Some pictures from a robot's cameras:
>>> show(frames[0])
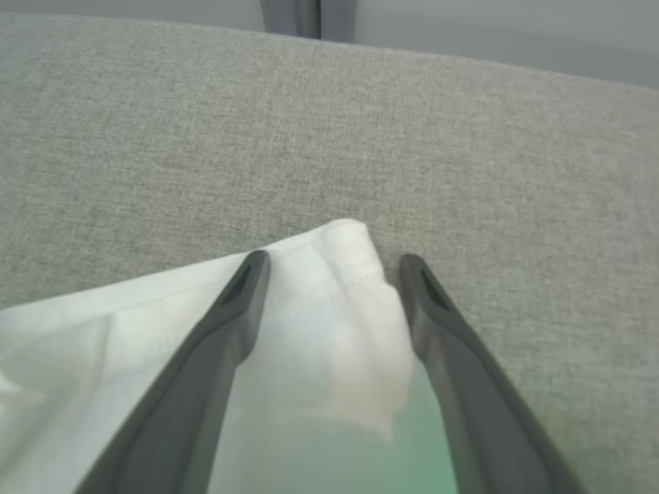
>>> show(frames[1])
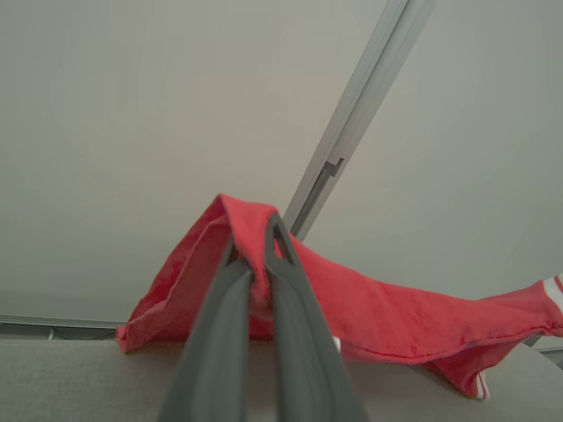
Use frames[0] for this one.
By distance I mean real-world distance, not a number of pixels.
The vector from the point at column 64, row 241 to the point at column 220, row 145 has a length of 6 centimeters.
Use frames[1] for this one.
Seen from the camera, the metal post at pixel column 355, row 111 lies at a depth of 43 centimeters.
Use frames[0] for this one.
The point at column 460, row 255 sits 11 centimeters from the camera.
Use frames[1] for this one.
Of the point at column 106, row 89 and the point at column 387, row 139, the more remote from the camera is the point at column 387, row 139.
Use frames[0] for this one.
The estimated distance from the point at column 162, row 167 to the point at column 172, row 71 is 4 centimeters.
